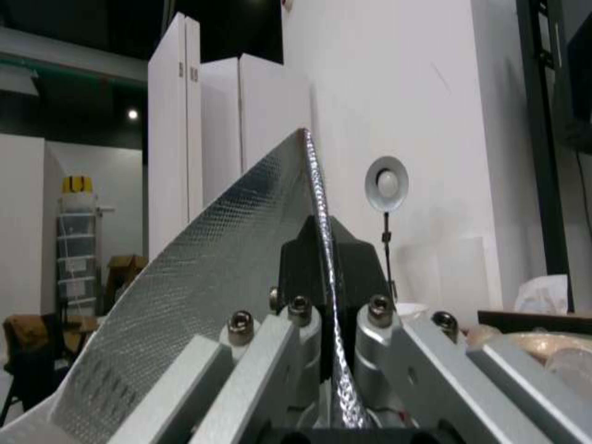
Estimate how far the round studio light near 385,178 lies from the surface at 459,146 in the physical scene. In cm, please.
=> 30
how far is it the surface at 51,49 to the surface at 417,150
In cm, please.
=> 441
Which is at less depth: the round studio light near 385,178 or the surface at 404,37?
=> round studio light near 385,178
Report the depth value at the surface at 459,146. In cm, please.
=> 97
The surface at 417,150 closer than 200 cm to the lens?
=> yes
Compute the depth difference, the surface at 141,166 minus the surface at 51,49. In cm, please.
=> 207
